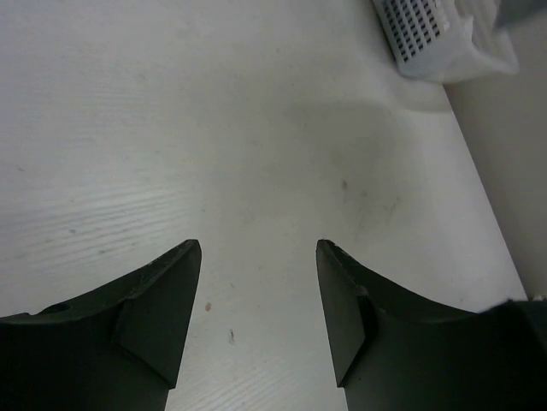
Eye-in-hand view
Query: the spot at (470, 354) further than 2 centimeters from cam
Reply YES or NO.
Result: YES
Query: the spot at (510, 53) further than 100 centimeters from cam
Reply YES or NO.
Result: NO
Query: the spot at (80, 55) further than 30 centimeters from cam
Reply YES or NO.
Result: NO
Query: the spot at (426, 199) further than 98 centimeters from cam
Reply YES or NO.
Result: NO
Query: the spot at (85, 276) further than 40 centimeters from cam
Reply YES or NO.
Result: NO
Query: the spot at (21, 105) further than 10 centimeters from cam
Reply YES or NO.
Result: YES
